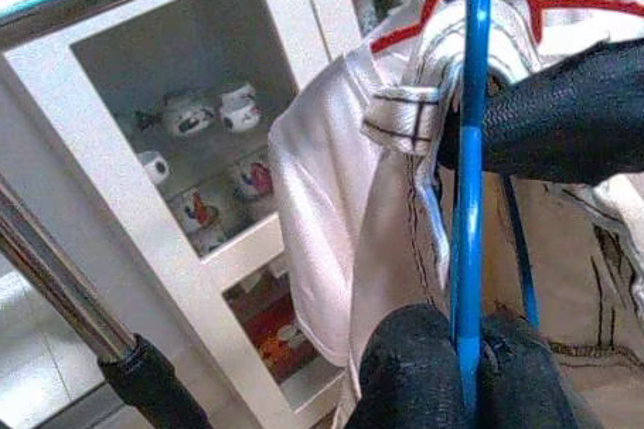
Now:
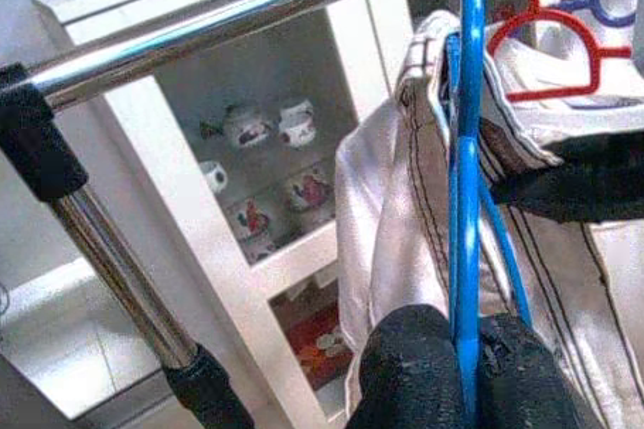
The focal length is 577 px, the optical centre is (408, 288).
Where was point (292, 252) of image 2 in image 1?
[243, 242]
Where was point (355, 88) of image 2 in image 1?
[297, 67]
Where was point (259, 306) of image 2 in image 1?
[213, 300]
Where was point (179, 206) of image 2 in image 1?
[118, 199]
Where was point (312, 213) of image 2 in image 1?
[262, 201]
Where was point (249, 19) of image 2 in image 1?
out of view
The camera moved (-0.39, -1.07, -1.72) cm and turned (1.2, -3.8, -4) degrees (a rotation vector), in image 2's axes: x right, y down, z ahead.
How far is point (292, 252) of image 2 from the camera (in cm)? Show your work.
Same point in image 1: (243, 242)
Lens distortion: small
With the camera's turn undone = (243, 242) rotated by (-1.2, 3.8, 4) degrees = (287, 245)
Parallax in y = 245 − 252 = -7 px, too small to triangulate
Estimated depth ≈ 86.0 cm
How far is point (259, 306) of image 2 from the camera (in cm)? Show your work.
Same point in image 1: (213, 300)
Lens distortion: small
With the camera's turn undone = (213, 300) rotated by (-1.2, 3.8, 4) degrees = (254, 300)
Parallax in y = 300 − 306 = -6 px, too small to triangulate
Estimated depth ≈ 86.1 cm
